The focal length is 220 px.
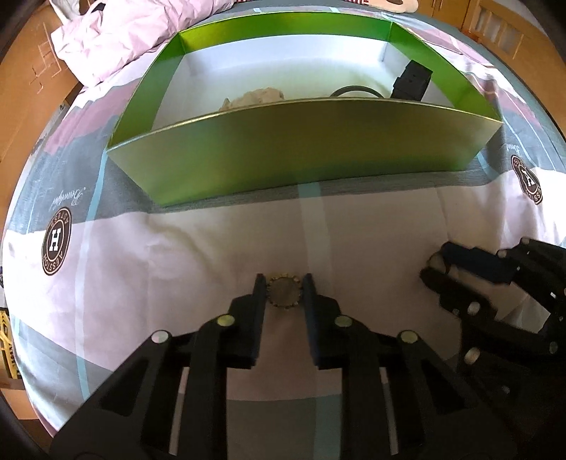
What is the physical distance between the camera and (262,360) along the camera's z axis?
109 millimetres

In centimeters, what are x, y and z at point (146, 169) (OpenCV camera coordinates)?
(-7.9, -3.2, 10.6)

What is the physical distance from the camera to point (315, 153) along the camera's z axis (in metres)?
0.121

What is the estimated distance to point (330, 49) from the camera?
0.208 m

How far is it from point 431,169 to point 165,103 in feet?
0.783

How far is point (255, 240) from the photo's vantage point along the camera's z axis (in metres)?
0.137

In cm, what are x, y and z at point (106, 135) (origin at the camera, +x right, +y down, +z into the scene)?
(-22.7, -11.6, 19.3)

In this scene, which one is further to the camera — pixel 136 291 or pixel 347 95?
pixel 347 95

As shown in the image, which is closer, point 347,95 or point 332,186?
point 332,186

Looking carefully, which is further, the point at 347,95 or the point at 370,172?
the point at 347,95

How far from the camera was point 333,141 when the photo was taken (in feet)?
0.368

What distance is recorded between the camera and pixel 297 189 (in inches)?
5.86

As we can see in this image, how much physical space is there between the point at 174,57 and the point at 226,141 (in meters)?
0.173

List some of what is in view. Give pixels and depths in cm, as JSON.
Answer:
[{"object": "patterned bedsheet", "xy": [177, 255], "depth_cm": 13.5}, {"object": "green box", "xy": [301, 148], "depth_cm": 11.5}]

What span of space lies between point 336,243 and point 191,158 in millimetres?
99

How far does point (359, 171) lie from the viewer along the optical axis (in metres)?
0.144

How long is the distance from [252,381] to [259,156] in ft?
0.431

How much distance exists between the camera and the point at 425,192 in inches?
5.73
